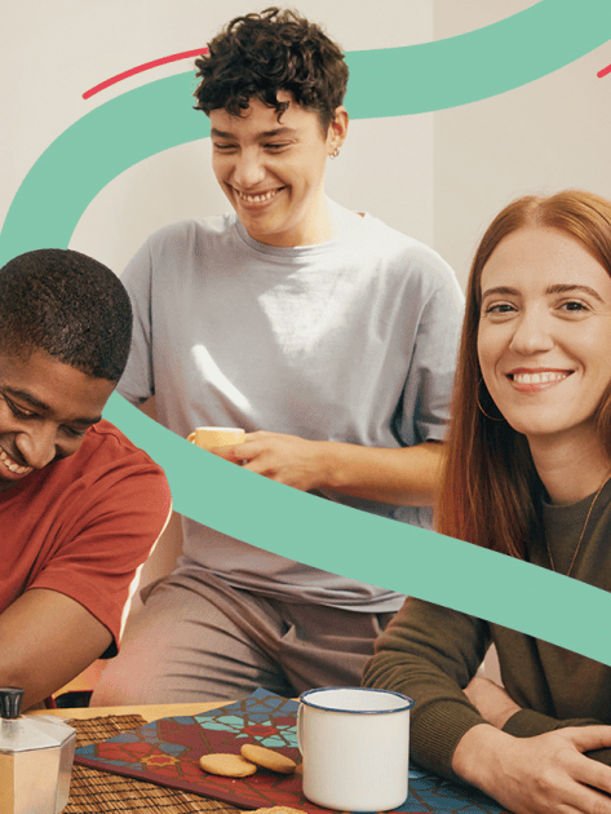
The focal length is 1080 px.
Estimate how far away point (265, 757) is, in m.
0.980
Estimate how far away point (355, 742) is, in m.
0.893
